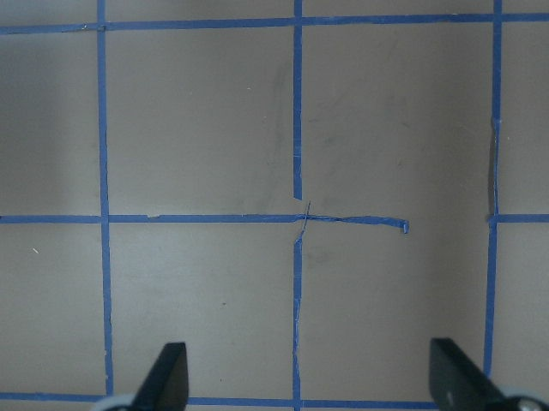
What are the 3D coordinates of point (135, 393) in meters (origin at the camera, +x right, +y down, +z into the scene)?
(-0.184, 0.245, 0.520)

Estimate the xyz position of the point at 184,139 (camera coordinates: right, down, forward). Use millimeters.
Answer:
(-113, -85, 495)

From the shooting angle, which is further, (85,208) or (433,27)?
(85,208)

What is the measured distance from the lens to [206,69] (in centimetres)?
48.8

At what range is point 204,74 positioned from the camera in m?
0.49

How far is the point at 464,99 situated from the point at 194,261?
0.39 m

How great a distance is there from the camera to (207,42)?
48.5cm

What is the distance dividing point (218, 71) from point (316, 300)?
0.31m

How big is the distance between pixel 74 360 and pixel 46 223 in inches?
7.22

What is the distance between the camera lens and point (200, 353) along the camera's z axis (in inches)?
20.18

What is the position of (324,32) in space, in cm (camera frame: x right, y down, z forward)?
(5.9, -21.0, 47.8)

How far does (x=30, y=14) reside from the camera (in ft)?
1.61

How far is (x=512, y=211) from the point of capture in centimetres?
48.2

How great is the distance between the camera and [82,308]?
0.52 metres

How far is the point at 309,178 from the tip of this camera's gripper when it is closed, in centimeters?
34.5

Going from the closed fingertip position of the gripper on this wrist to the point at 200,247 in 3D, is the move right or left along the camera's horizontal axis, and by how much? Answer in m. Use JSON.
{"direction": "left", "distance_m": 0.107}

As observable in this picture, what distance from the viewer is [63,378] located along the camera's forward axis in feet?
1.72

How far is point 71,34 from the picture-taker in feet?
1.61

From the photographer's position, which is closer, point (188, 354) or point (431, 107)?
point (431, 107)

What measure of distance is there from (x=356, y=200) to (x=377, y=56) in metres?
0.18

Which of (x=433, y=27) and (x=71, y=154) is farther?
(x=71, y=154)

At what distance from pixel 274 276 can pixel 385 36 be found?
1.054 feet

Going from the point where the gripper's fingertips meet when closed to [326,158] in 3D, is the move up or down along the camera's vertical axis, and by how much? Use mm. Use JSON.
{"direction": "up", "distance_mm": 117}

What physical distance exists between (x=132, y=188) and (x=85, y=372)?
251mm

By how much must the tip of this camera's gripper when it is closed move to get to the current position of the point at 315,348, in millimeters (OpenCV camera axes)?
(38, 122, 345)
